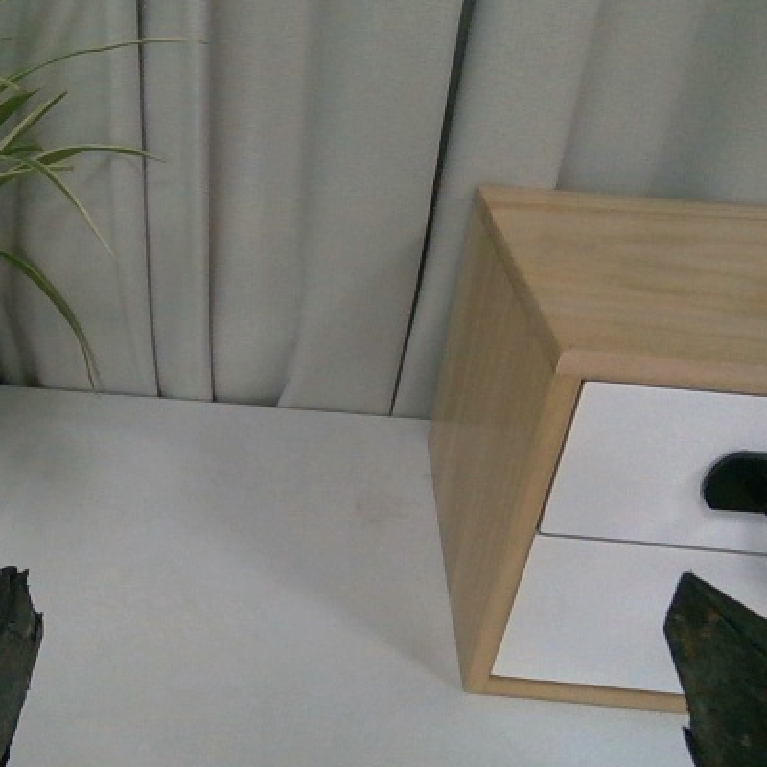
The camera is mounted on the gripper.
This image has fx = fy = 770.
How big is the sideways gap from the hand to the drawer at (641, 451), and which way in cm? A rough figure will do.
Answer:
15cm right
Forward distance along the gripper's axis, fingertips to the drawer at (641, 451) in cm? A rough figure will do.
Answer:
20cm
